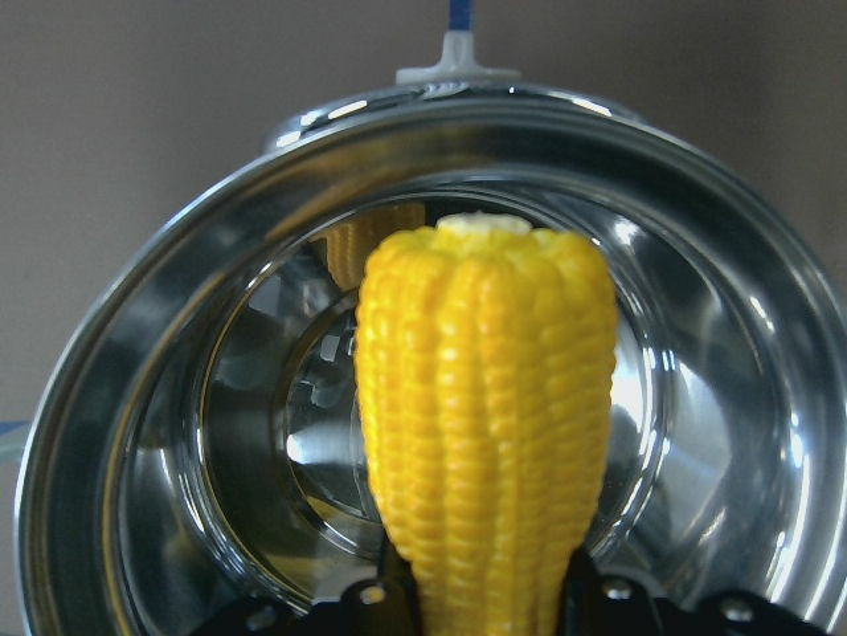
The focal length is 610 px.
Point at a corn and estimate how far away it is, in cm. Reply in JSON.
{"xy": [486, 314], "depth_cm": 10.4}
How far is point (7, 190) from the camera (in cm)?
25.6
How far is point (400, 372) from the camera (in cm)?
10.9
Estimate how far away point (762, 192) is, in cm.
30.7
